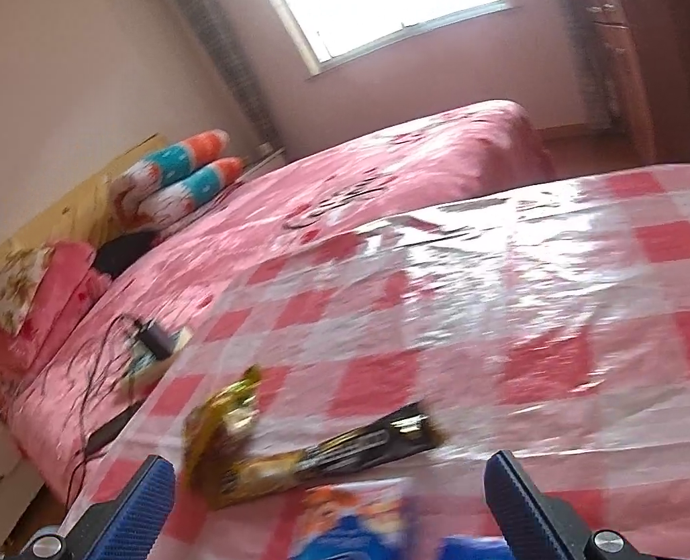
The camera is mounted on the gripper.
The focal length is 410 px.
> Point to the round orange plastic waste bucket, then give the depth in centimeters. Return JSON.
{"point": null, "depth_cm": null}
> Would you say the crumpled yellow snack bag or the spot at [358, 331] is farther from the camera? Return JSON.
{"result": "spot at [358, 331]"}
